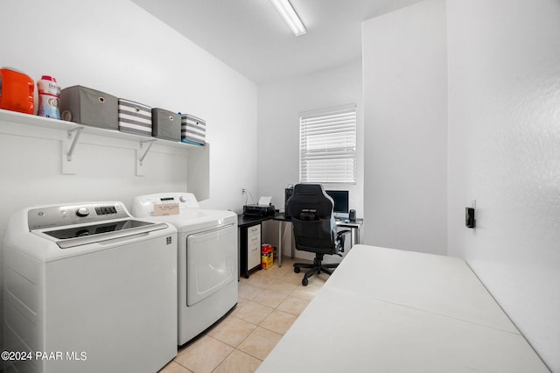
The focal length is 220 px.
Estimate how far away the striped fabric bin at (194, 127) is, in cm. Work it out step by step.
Opposite edges: (193, 115), (193, 144)
Physical size ≈ 30.0 cm
Size in pixels = 144 − 115 = 29 px
Distance = focal length × physical size ÷ size in pixels = 220 × 30.0 ÷ 29 = 227.6 cm
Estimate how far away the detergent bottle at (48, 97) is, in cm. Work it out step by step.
Opposite edges: (48, 75), (48, 117)
Physical size ≈ 27.3 cm
Size in pixels = 117 − 75 = 42 px
Distance = focal length × physical size ÷ size in pixels = 220 × 27.3 ÷ 42 = 143.0 cm
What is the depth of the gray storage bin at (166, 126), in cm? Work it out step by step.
Opposite edges: (166, 109), (166, 139)
Physical size ≈ 28.0 cm
Size in pixels = 139 − 109 = 30 px
Distance = focal length × physical size ÷ size in pixels = 220 × 28.0 ÷ 30 = 205.3 cm
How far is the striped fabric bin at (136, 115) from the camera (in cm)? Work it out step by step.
Opposite edges: (134, 101), (135, 134)
Physical size ≈ 26.6 cm
Size in pixels = √((135 − 134)² + (134 − 101)²) = 33 px
Distance = focal length × physical size ÷ size in pixels = 220 × 26.6 ÷ 33 = 177.3 cm
